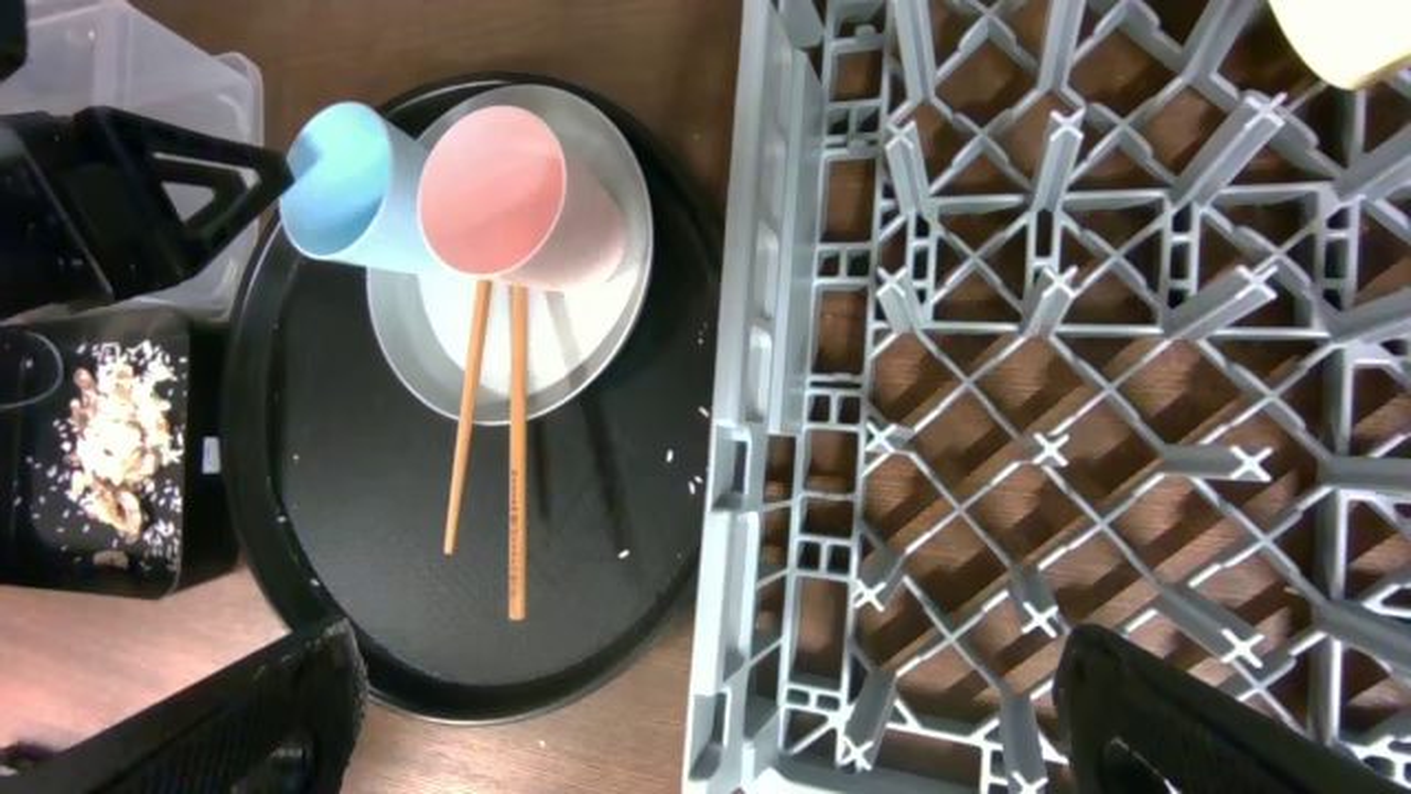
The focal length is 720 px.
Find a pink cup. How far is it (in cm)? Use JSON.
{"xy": [516, 210], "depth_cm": 34.3}
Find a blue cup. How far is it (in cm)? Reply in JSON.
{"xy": [356, 157], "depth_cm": 37.6}
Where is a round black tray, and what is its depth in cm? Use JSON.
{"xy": [336, 459], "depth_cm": 45.0}
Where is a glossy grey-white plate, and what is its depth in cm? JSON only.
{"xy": [419, 307], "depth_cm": 42.9}
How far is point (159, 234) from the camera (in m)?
0.275
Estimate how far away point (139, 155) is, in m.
0.271
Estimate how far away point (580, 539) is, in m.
0.383
